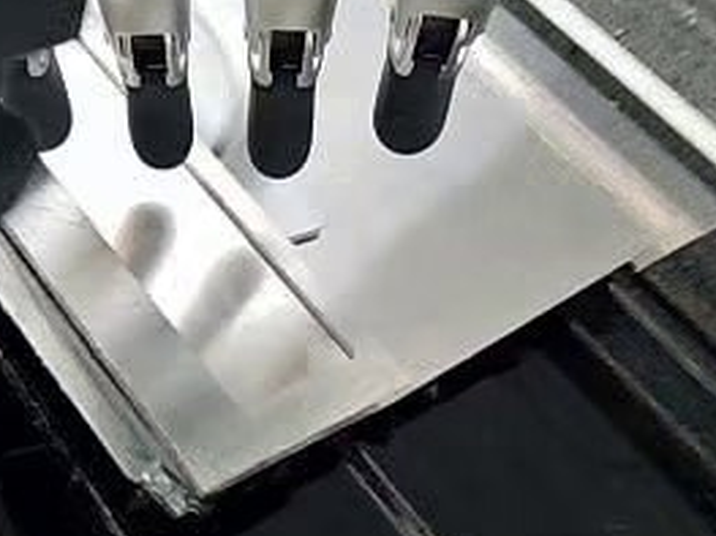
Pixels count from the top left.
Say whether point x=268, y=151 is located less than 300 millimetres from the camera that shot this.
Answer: yes
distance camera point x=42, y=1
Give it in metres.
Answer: approximately 0.057 metres
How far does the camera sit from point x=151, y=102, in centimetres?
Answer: approximately 14.8 centimetres
